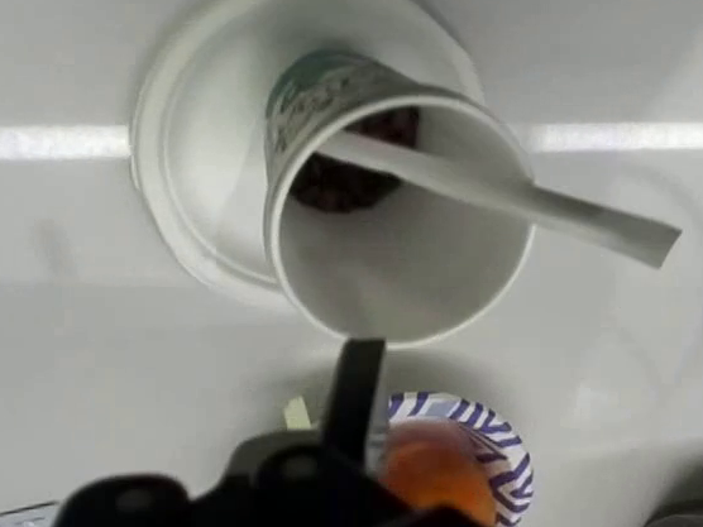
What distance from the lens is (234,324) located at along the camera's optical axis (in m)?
0.433

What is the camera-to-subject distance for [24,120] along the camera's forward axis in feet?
1.241

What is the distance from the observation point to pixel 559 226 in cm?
29.3

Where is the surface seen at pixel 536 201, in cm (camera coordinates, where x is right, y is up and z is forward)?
(6.0, 2.0, 29.5)

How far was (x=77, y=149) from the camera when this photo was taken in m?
0.386

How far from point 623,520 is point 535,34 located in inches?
12.25

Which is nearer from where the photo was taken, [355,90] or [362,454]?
[362,454]

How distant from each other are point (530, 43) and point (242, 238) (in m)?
0.154

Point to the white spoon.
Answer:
(522, 200)

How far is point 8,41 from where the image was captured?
1.198 ft

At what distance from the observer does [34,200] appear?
391 mm

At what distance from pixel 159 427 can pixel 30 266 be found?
0.099 metres

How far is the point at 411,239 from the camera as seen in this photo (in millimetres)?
352

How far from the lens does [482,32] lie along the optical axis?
40.0 centimetres

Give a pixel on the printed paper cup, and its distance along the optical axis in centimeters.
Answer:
(409,274), 33.8 centimeters

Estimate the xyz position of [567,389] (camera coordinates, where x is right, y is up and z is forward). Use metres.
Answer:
(0.118, -0.069, 0.497)

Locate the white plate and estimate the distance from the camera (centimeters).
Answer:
[194,132], 38.6 centimeters

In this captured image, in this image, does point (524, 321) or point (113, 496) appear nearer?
point (113, 496)

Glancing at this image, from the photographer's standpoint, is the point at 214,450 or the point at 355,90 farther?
the point at 214,450

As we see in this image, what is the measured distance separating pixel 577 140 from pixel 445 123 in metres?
0.145
